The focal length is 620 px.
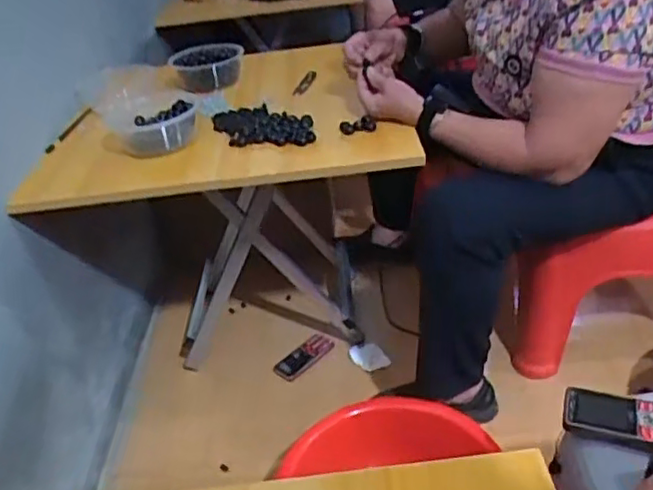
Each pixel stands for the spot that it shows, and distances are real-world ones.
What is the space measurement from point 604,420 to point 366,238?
0.939 meters

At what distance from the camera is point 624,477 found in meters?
0.634

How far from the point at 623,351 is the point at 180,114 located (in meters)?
0.941

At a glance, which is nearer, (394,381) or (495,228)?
(495,228)

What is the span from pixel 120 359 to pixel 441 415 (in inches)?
25.32

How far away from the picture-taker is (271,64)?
1.283m

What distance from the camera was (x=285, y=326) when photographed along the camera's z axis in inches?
54.95

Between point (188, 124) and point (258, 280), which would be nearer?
point (188, 124)

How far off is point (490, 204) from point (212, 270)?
2.536ft

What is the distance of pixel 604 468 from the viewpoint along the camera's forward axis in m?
0.646

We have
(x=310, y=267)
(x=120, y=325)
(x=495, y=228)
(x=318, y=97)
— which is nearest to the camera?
(x=495, y=228)

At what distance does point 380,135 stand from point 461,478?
0.620 meters

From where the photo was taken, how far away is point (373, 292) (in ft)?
4.948

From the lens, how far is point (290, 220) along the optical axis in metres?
1.369

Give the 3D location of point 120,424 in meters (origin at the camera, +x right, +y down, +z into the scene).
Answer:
(-0.389, 0.339, 1.185)

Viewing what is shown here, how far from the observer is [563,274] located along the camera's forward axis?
107.4 centimetres

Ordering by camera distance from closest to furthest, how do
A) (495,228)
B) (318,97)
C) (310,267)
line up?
(495,228), (318,97), (310,267)

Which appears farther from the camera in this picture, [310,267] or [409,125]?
[310,267]

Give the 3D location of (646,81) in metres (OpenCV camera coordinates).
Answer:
(0.417, -0.213, 0.804)

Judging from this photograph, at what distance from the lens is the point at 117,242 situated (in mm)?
1694

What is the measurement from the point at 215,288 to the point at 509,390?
69.5cm

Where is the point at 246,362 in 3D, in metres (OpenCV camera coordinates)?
(-0.167, 0.246, 1.308)

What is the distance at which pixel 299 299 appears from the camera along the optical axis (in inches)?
56.58
